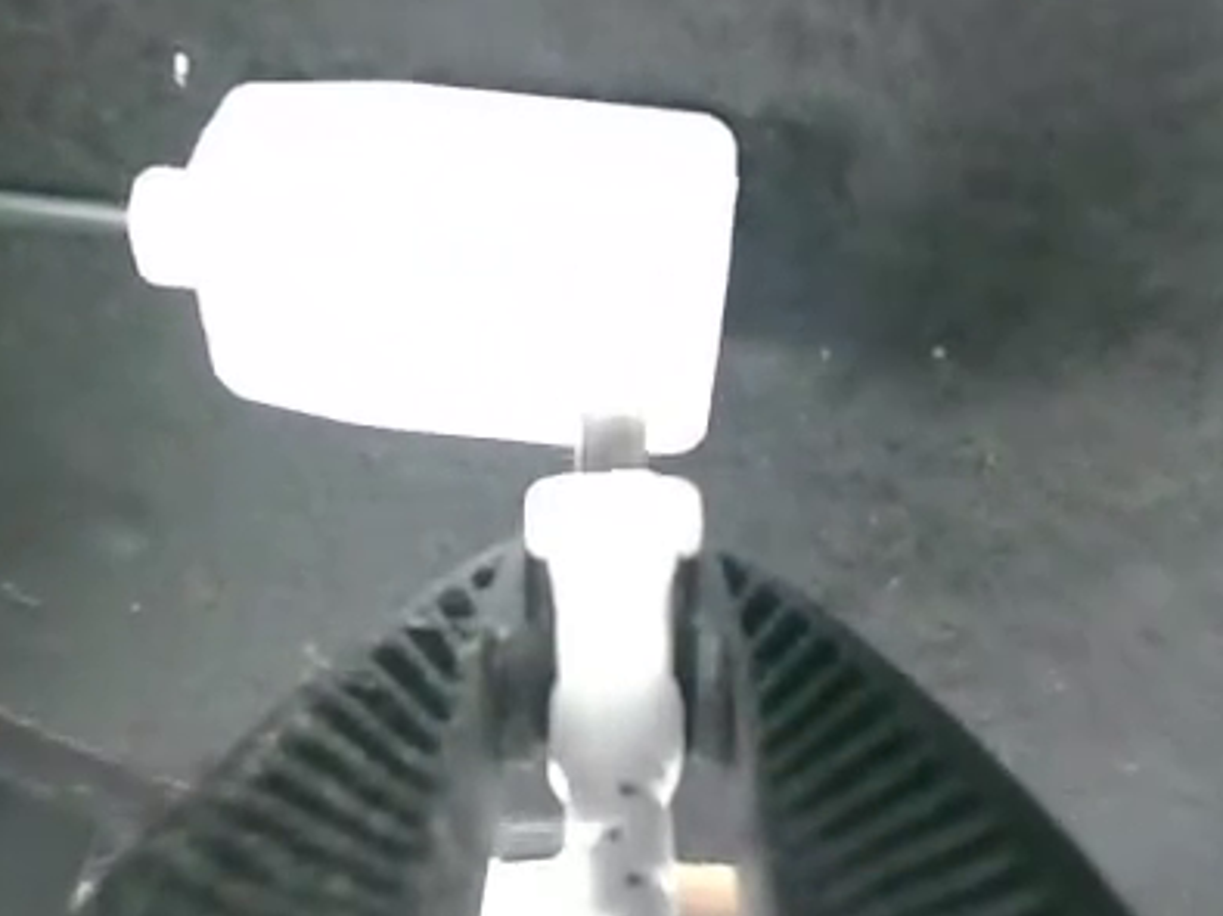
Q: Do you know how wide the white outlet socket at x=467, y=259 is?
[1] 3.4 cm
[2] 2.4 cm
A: 1
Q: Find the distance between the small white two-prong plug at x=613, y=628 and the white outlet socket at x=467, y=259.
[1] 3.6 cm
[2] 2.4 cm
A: 1
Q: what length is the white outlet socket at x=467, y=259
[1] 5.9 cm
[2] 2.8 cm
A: 1
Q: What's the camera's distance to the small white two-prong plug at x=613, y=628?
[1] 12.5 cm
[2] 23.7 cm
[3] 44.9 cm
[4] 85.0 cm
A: 1
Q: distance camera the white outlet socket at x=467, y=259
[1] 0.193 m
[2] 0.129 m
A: 2
